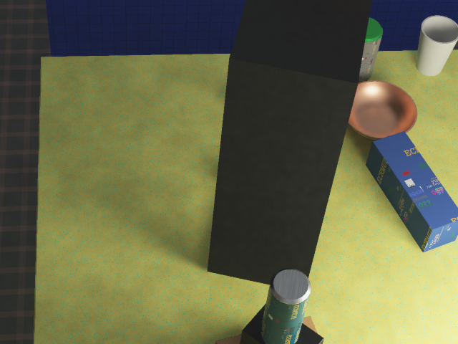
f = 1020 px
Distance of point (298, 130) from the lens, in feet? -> 4.5
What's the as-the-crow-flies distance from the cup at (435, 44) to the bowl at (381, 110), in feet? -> 0.5
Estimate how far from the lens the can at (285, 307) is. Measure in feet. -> 4.3
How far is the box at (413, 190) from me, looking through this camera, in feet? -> 5.7
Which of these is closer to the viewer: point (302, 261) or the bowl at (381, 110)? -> point (302, 261)
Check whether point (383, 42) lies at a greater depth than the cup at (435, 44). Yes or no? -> yes
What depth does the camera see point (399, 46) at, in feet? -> 8.4
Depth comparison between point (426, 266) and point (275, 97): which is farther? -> point (426, 266)
